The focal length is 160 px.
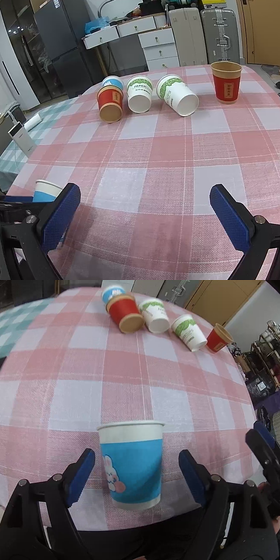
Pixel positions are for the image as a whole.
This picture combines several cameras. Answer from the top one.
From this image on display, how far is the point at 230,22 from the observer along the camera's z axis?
1.000 m

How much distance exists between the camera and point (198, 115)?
0.316m

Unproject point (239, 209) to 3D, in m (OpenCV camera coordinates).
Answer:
(0.057, 0.040, 0.072)

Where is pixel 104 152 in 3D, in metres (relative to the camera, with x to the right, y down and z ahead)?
(-0.071, 0.026, 0.310)

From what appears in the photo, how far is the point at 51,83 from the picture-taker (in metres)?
2.120

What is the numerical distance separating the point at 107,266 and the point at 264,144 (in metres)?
0.303

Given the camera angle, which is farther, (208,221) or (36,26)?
(36,26)

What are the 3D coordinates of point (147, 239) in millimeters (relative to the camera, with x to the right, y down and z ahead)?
(9, 121, 166)

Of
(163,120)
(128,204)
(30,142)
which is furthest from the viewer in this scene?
(30,142)

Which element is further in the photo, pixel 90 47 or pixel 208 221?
pixel 90 47

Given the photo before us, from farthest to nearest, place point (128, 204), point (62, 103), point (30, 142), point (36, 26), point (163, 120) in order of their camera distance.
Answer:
point (36, 26)
point (62, 103)
point (30, 142)
point (163, 120)
point (128, 204)

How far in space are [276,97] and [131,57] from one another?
205.2 centimetres

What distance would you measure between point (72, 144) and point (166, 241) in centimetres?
30.6

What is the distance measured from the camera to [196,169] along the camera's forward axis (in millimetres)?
222

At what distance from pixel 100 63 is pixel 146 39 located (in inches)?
30.61

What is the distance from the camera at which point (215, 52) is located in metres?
1.270

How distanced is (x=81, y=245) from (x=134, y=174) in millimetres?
142

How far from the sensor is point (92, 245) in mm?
173

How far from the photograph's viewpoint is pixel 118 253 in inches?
6.25

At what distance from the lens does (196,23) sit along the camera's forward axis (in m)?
1.137

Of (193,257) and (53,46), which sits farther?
(53,46)

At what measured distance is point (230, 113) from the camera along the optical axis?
0.952 ft

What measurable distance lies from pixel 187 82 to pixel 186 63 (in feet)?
4.105
